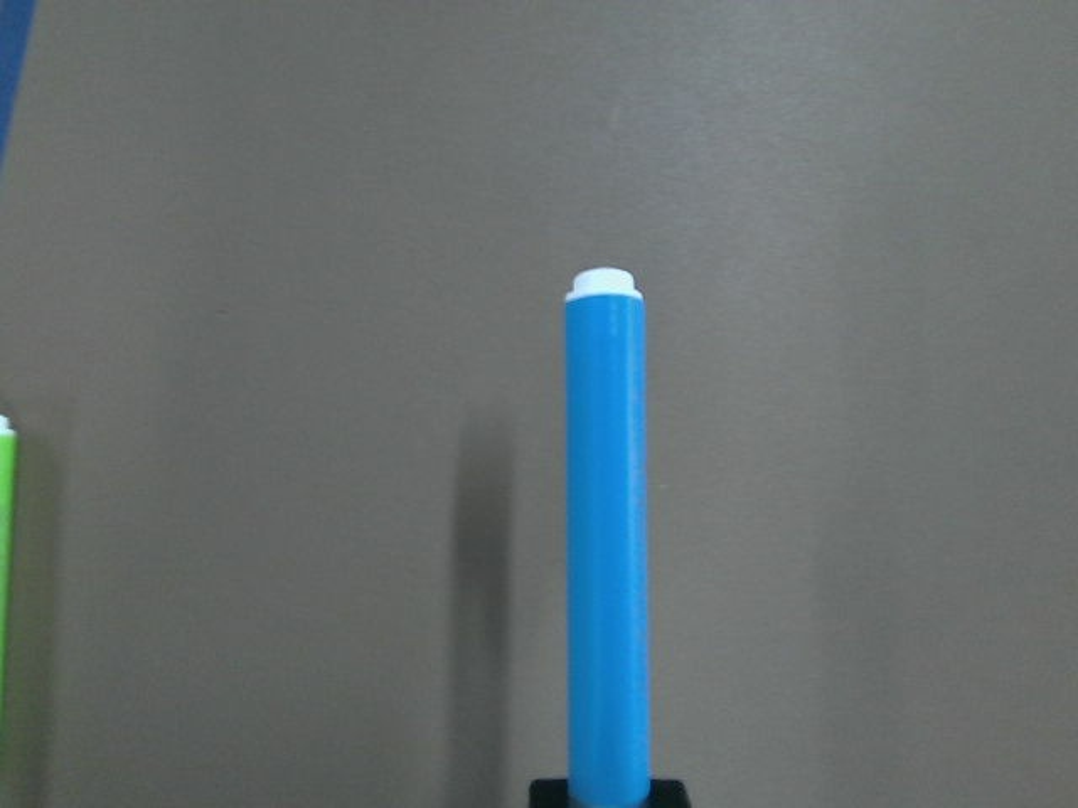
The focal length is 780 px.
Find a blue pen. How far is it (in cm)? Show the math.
Position in the image: (603, 303)
Opposite edges: (567, 538), (643, 537)
Apparent size = √((643 − 567)² + (538 − 537)²) = 76 px
Actual size ≈ 1.4 cm
Depth = focal length × actual size ÷ apparent size = 780 × 1.4 ÷ 76 = 14.4 cm
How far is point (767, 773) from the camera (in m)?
0.22
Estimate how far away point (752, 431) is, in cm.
22.8
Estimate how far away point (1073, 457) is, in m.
0.23
